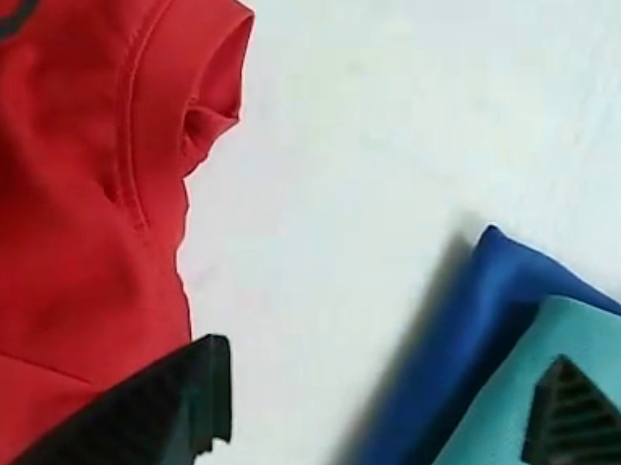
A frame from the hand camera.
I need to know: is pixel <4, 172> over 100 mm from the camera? yep
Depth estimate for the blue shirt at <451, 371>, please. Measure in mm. 243
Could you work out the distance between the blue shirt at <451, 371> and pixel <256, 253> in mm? 76
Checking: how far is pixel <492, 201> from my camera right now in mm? 269
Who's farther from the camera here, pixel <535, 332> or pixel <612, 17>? pixel <612, 17>
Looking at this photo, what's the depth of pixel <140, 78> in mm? 222
